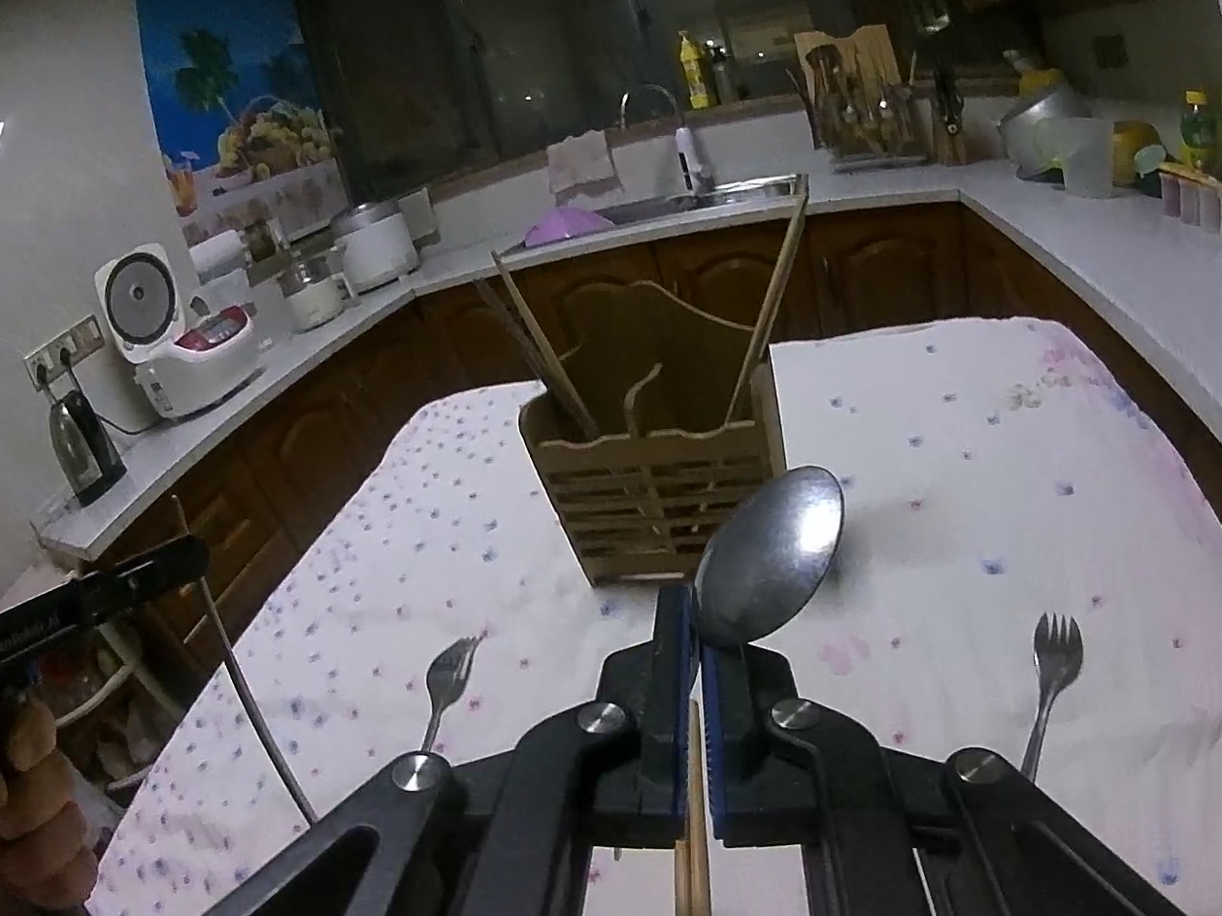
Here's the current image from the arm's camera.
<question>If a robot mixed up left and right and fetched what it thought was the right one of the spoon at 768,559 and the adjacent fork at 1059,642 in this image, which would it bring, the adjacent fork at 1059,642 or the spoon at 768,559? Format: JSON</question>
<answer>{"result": "the spoon"}</answer>
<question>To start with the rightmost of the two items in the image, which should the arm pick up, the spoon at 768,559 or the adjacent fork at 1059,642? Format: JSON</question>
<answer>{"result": "the adjacent fork"}</answer>
